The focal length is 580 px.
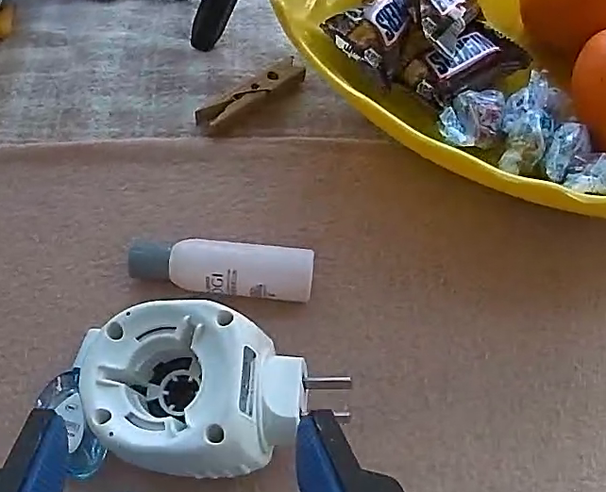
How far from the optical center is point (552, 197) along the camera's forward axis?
20.9 cm

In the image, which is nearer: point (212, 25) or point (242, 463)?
point (242, 463)

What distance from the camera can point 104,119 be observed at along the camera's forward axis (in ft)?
0.90

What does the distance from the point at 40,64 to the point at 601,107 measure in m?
0.29

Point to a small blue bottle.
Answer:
(73, 428)

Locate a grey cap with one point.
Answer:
(150, 259)

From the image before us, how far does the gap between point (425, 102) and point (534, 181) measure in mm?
79

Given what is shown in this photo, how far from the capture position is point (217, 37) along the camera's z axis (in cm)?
29.9

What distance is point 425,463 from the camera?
0.676ft

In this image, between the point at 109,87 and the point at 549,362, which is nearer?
the point at 549,362

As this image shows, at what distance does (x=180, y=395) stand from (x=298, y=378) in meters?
0.04

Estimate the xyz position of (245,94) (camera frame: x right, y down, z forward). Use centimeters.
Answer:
(-2.5, -7.2, 27.1)

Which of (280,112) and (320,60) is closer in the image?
(320,60)

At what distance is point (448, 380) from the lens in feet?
0.73

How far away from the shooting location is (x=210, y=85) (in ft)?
0.94

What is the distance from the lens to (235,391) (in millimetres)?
163

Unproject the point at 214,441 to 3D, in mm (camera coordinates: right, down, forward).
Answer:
(-25, 57, 163)

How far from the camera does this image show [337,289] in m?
0.24

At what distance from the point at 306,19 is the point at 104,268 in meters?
0.15
